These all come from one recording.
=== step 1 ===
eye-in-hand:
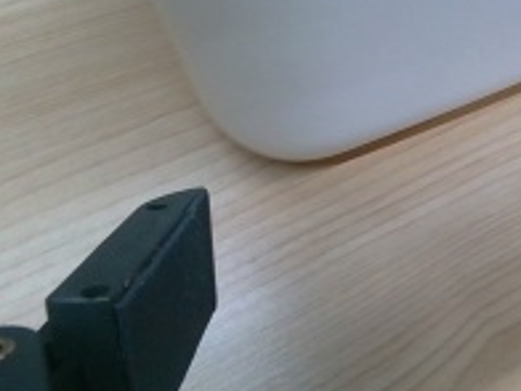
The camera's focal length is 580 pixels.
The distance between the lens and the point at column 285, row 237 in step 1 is 0.174 m.
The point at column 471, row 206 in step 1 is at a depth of 0.170 m.
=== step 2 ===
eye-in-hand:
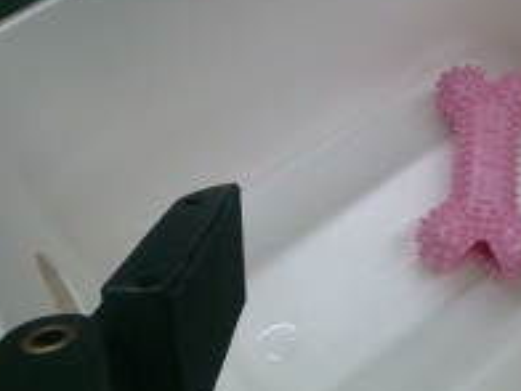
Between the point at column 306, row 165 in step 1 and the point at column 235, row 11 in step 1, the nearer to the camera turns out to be the point at column 235, row 11 in step 1.
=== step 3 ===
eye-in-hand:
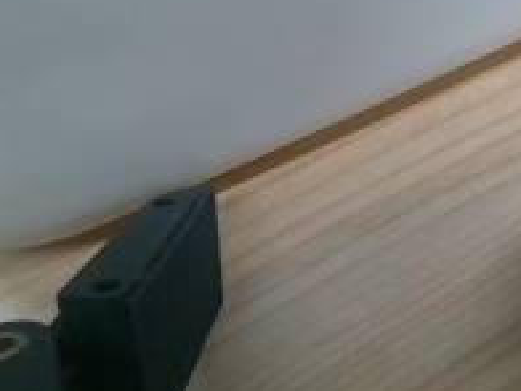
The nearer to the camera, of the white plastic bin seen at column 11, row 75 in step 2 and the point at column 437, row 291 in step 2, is the white plastic bin seen at column 11, row 75 in step 2.
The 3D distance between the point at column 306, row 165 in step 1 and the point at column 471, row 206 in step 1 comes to 0.054 m.
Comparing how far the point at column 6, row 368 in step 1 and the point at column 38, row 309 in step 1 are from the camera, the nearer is the point at column 6, row 368 in step 1.
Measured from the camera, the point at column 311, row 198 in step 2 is 0.305 m away.
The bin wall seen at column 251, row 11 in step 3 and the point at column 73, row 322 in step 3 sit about 0.047 m from each other.
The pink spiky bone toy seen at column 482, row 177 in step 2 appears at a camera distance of 0.261 m.
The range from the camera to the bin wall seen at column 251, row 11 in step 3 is 0.083 m.
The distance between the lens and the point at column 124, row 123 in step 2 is 0.243 m.
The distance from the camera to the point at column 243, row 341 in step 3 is 0.103 m.
